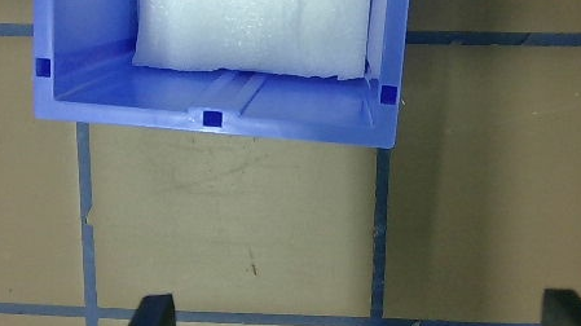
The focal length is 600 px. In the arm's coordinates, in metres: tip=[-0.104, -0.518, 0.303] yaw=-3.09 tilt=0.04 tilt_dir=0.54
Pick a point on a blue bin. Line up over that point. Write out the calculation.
Blue bin: pixel (87, 80)
Spot straight below the gripper: (340, 113)
Error right in the picture ≈ -0.154 m
Error up in the picture ≈ 0.042 m
Picture right, in the arm's axes = (cos(yaw), sin(yaw)) = (cos(-3.09), sin(-3.09)) = (-0.999, -0.052)
Picture up, in the arm's axes = (-sin(yaw), cos(yaw)) = (0.052, -0.999)
Move = error right × picture right + error up × picture up = -0.154 × (-0.999, -0.052) + 0.042 × (0.052, -0.999) = (0.156, -0.034) m
Goal = tip + move = (-0.104, -0.518) + (0.156, -0.034) = (0.052, -0.552) m
Distance to move = √(0.156² + (-0.034)²) = 0.160 m
Lined up before the move (within 0.02 m)? 0.160 ≥ 0.02, so no
